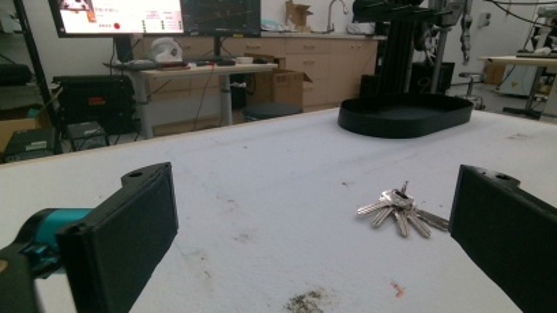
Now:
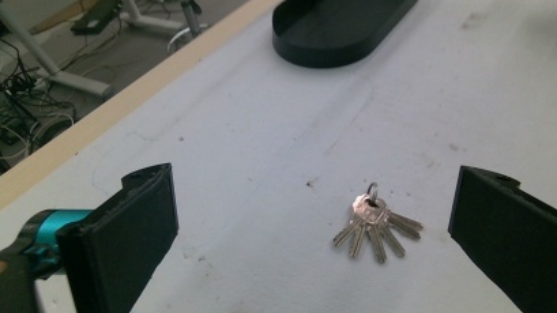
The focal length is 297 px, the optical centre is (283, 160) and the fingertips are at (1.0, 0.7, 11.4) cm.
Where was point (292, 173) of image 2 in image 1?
[331, 176]
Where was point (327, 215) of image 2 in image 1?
[356, 201]
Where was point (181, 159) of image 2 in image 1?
[239, 156]
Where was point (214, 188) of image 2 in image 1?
[260, 172]
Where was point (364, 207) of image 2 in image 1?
[393, 195]
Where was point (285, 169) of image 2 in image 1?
[325, 173]
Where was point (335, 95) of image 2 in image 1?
[383, 149]
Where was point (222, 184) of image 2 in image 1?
[268, 171]
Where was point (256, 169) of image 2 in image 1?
[300, 169]
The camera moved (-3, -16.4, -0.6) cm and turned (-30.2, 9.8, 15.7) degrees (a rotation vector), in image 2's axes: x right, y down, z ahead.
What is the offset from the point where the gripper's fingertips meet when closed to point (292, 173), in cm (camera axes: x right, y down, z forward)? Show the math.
Match in image 1: (331, 176)
Lens distortion: small
Corrected for the turn = (331, 176) rotated by (30.2, -9.8, -15.7) degrees = (261, 2)
Disparity in y = 2 - 173 = -171 px
Pixels from centre = 2 - 160 = -158 px
Depth = (focal length * move down - pixels from centre * move ahead) / disparity = (297 * (-16.4) - (-158) * (-0.6)) / (-171) = (-4870.8 - 94.8) / (-171) = -4965.6 / (-171) = 29.0 cm
Right of the camera = (x - centre x) * depth / focal length = (292 - 283) * 29.0 / 297 = 0.9 cm
Down from the camera = (y - centre y) * depth / focal length = (173 - 160) * 29.0 / 297 = 1.3 cm
From the fingertips = (right, down, depth) - fingertips = (0.9, 1.3, 29.0) - (1.0, 0.7, 11.4) = (-0.1, 0.6, 17.6) cm
Between the fingers? no
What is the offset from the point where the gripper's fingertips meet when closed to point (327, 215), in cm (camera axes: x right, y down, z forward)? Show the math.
Match in image 1: (356, 201)
Lens distortion: small
Corrected for the turn = (356, 201) rotated by (30.2, -9.8, -15.7) degrees = (293, 25)
Disparity in y = 25 - 215 = -190 px
Pixels from centre = 25 - 160 = -135 px
Depth = (focal length * move down - pixels from centre * move ahead) / disparity = (297 * (-16.4) - (-135) * (-0.6)) / (-190) = (-4870.8 - 81) / (-190) = -4951.8 / (-190) = 26.1 cm
Right of the camera = (x - centre x) * depth / focal length = (327 - 283) * 26.1 / 297 = 3.9 cm
Down from the camera = (y - centre y) * depth / focal length = (215 - 160) * 26.1 / 297 = 4.8 cm
From the fingertips = (right, down, depth) - fingertips = (3.9, 4.8, 26.1) - (1.0, 0.7, 11.4) = (2.9, 4.1, 14.7) cm
Between the fingers? no
